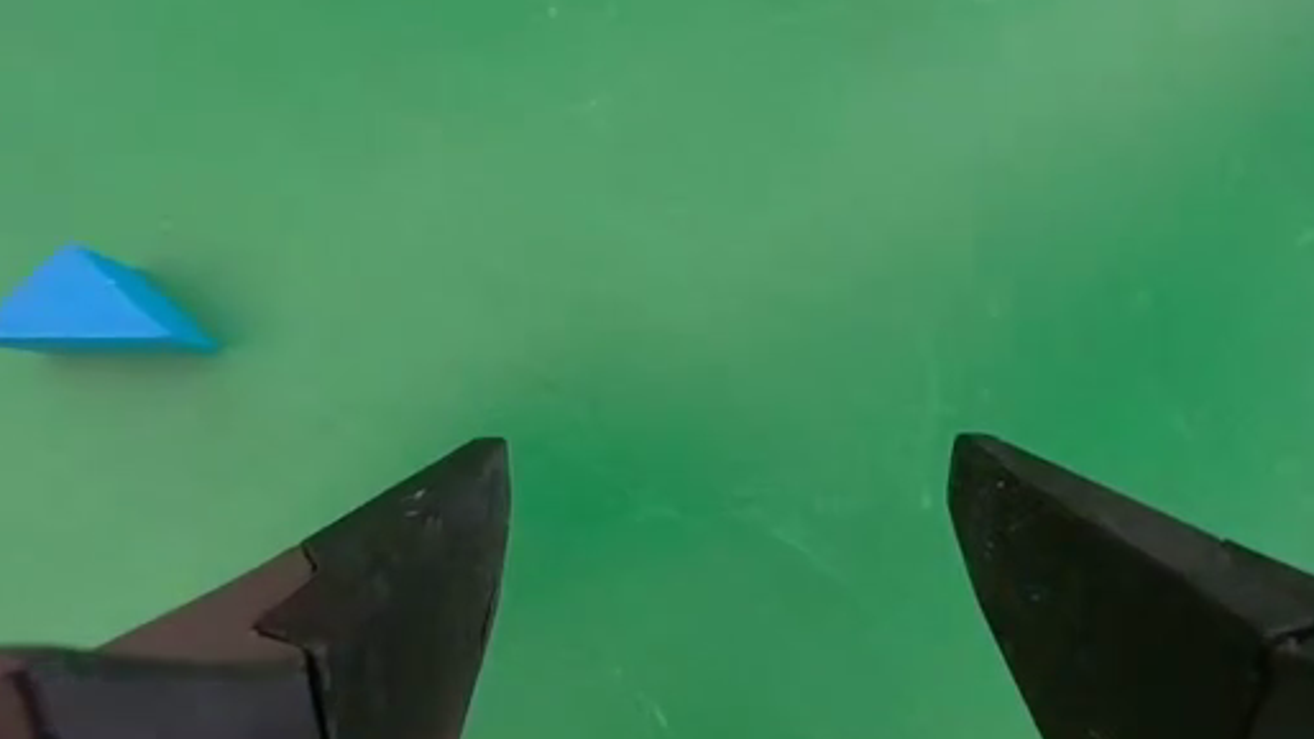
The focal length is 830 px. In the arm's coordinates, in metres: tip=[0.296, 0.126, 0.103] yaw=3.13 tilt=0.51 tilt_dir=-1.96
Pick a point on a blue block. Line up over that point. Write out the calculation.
Blue block: pixel (88, 305)
Where the gripper would land: (610, 460)
Gap right in the picture ≈ -0.112 m
Gap up in the picture ≈ 0.033 m
Picture right, in the arm's axes = (cos(yaw), sin(yaw)) = (cos(3.13), sin(3.13)) = (-1.000, 0.012)
Picture up, in the arm's axes = (-sin(yaw), cos(yaw)) = (-0.012, -1.000)
Move = gap right × picture right + gap up × picture up = -0.112 × (-1.000, 0.012) + 0.033 × (-0.012, -1.000) = (0.112, -0.034) m
New position = tip + move = (0.296, 0.126) + (0.112, -0.034) = (0.408, 0.092) m
Distance to move = √(0.112² + (-0.034)²) = 0.117 m
Lined up already (within 0.02 m)? 0.117 ≥ 0.02, so no
